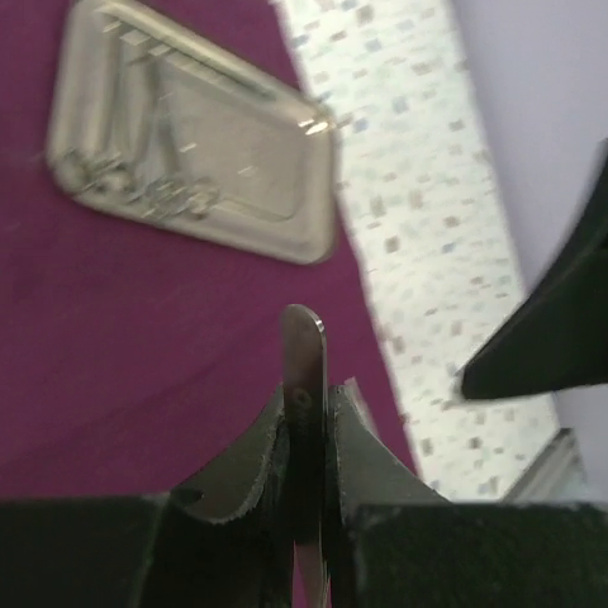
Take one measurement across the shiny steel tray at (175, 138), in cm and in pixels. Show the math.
Physical span ≈ 24.7 cm
Opposite edges: (56, 91), (334, 163)
Apparent span = sqrt((334 - 56)^2 + (163 - 91)^2) = 287 px
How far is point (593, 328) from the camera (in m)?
0.188
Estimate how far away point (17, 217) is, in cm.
29.7
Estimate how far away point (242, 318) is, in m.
0.401
